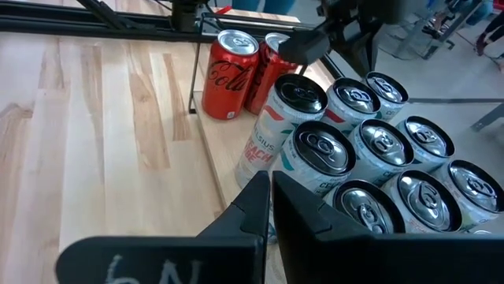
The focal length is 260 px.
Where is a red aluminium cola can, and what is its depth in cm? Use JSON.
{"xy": [233, 60], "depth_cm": 31.4}
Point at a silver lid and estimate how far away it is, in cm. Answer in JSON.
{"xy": [237, 42], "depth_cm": 32.5}
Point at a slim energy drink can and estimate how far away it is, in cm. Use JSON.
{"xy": [383, 150], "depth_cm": 22.4}
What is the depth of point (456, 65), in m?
3.361
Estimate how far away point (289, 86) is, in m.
0.244
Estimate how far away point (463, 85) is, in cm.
300.4
